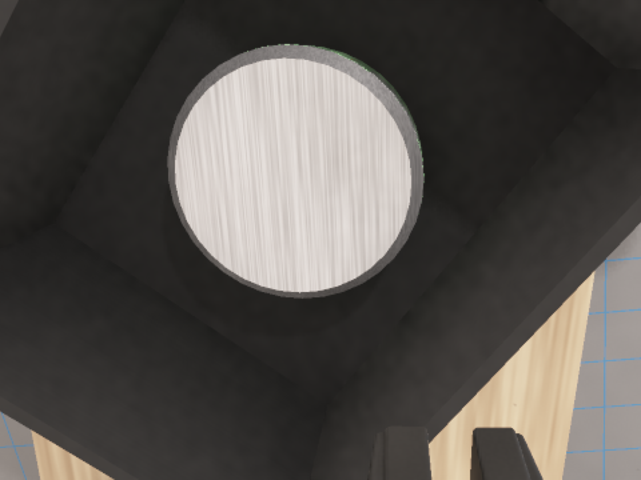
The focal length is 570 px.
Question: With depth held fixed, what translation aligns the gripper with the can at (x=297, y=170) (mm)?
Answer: Left 41mm, up 32mm.

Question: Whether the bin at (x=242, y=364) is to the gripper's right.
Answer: No.

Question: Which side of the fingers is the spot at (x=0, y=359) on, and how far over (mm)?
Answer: Left 123mm.

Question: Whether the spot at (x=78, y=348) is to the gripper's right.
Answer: No.

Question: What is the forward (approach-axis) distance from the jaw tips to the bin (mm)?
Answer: 124mm.

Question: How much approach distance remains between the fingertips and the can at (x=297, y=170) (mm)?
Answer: 98mm.

